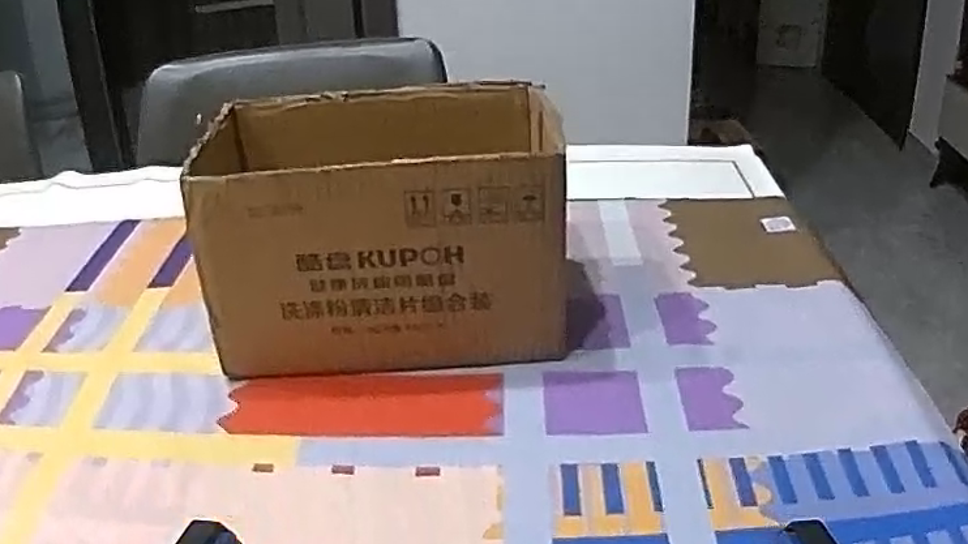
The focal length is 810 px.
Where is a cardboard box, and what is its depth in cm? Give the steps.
Position in the image: (359, 230)
Edges: (192, 244), (566, 217)
Size in the image = sqrt((566 - 192)^2 + (244 - 217)^2) = 375 px
Real size: about 23.2 cm
Depth = focal length * real size / size in the image = 810 * 23.2 / 375 = 50.1 cm
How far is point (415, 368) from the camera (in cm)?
54.0
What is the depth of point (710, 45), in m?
3.44
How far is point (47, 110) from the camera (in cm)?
174.9
